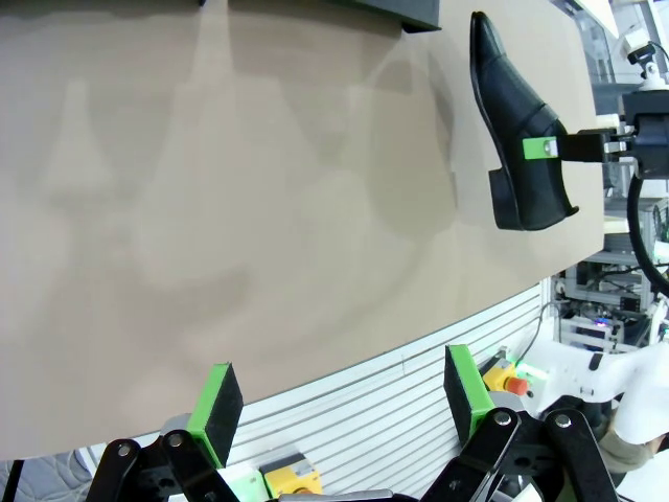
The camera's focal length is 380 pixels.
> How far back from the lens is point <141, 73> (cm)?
About 26.7 centimeters
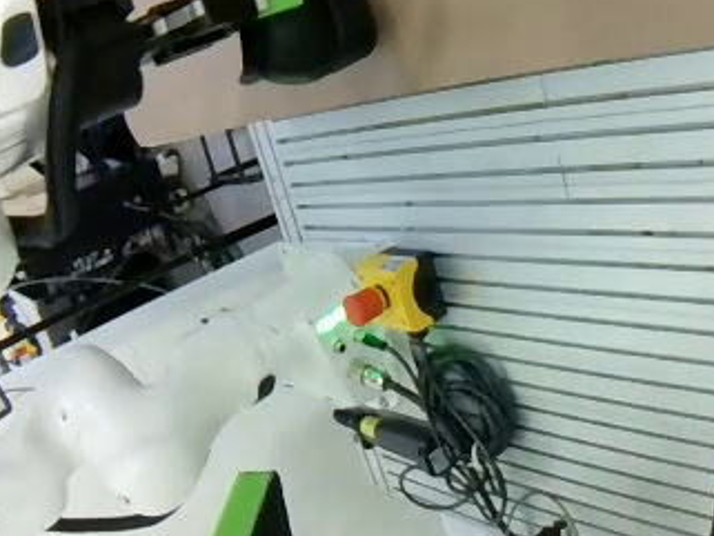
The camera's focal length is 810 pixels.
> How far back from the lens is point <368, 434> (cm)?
About 112.8 centimeters
